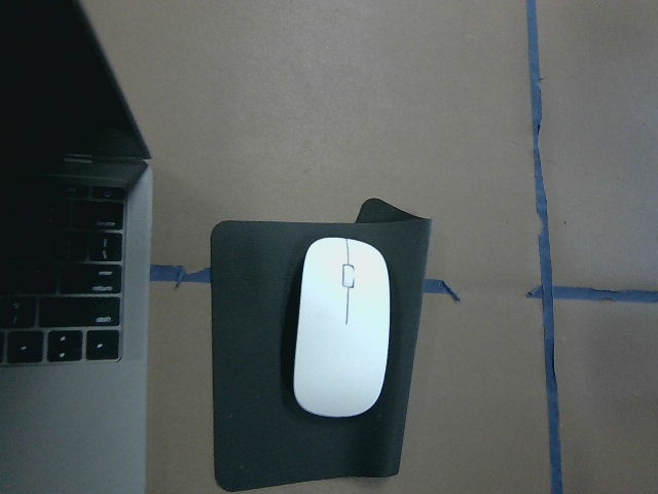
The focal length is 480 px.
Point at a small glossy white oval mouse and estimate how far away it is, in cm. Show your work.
Pixel: (341, 352)
Endpoints: (336, 416), (350, 239)
Apparent size = √((350 - 336)² + (416 - 239)²) = 178 px
Actual size ≈ 11.0 cm
Distance from the camera = focal length × actual size / apparent size = 480 × 11.0 / 178 = 29.7 cm
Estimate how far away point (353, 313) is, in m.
0.293
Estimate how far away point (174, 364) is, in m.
0.284
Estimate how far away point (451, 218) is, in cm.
35.6
